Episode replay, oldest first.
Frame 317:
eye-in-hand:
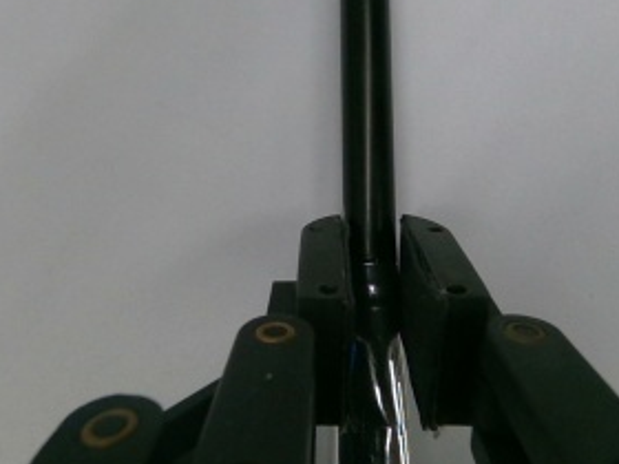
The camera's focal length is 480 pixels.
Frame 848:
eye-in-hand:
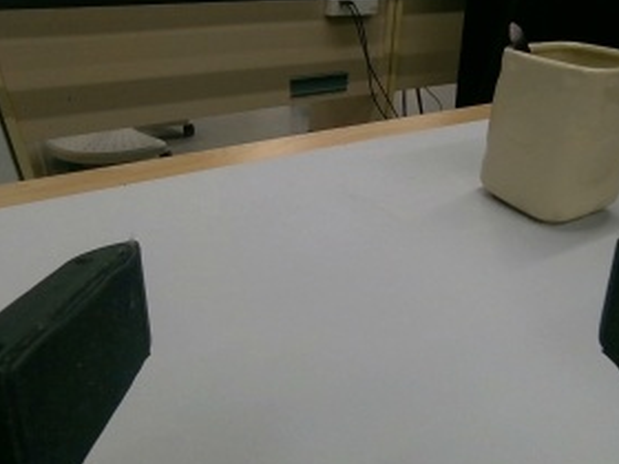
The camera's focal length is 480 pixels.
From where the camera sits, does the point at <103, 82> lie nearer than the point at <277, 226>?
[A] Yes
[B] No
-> B
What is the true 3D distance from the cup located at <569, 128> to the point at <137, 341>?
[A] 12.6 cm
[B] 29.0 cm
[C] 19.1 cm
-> B
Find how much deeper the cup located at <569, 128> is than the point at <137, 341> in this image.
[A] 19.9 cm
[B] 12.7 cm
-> A
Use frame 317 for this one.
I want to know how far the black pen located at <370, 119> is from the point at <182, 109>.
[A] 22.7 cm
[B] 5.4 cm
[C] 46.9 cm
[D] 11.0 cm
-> B
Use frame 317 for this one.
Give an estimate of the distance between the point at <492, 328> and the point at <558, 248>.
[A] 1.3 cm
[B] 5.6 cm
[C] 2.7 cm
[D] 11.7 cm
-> B
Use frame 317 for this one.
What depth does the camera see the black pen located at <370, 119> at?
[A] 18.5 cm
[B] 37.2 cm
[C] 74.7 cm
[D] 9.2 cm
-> D
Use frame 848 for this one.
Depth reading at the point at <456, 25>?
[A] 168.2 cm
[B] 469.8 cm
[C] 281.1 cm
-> A
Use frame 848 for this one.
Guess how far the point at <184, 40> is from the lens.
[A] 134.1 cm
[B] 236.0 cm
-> A
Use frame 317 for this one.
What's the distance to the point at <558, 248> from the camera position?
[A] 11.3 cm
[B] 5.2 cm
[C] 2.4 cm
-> A
